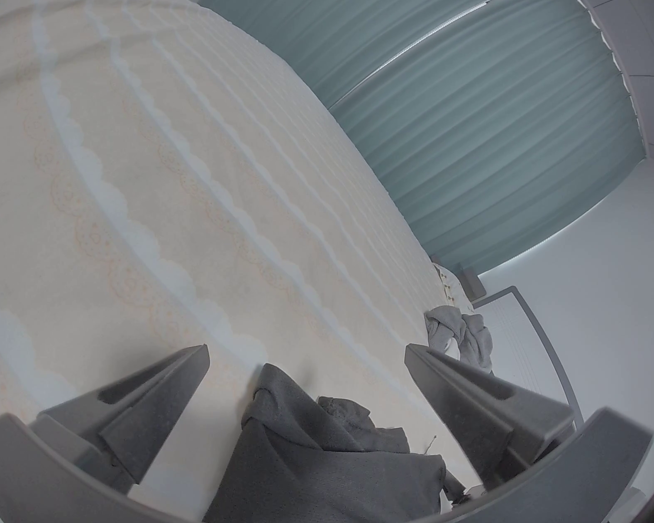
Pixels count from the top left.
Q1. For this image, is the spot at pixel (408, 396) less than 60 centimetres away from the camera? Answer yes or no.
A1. yes

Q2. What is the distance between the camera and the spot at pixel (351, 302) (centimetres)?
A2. roughly 23.7 centimetres

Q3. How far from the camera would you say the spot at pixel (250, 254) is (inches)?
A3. roughly 5.8 inches

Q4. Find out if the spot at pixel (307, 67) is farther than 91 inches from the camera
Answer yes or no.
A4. no

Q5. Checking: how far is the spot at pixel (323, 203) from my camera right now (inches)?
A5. roughly 11.6 inches

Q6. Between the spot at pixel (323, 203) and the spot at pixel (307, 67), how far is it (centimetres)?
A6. roughly 146.8 centimetres

